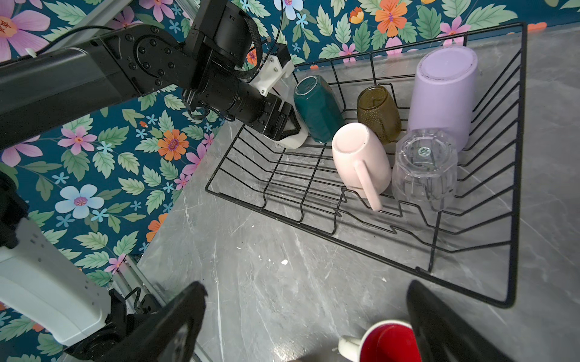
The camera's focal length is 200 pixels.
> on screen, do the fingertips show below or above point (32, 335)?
The fingertips appear above point (32, 335) in the image.
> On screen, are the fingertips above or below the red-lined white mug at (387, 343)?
The fingertips appear above the red-lined white mug at (387, 343) in the image.
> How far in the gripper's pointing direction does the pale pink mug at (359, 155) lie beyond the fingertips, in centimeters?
In the gripper's forward direction, the gap from the tips to the pale pink mug at (359, 155) measures 18.8 cm.
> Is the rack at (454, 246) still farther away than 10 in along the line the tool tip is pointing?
nope
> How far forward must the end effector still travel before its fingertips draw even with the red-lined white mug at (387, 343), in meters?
The forward offset of the red-lined white mug at (387, 343) from the gripper's fingertips along the gripper's pointing direction is 0.074 m.
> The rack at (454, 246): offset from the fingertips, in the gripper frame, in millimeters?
Measured from the fingertips in the tool frame, the rack at (454, 246) lies 208 mm to the right, 122 mm down and 144 mm forward.
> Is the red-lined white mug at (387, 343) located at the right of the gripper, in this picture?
yep
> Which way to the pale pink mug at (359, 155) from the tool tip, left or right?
The pale pink mug at (359, 155) lies to the gripper's right.
